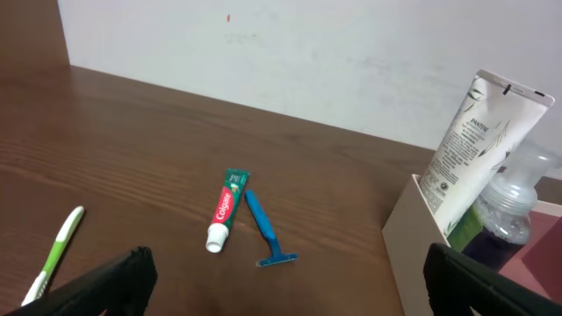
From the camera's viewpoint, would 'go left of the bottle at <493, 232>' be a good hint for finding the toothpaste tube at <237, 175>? Yes.
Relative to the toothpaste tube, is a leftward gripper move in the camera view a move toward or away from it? Toward.
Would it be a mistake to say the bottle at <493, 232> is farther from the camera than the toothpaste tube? Yes.
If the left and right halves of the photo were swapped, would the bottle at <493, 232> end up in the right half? No.
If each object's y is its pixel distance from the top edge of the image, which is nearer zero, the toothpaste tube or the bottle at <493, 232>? The toothpaste tube.
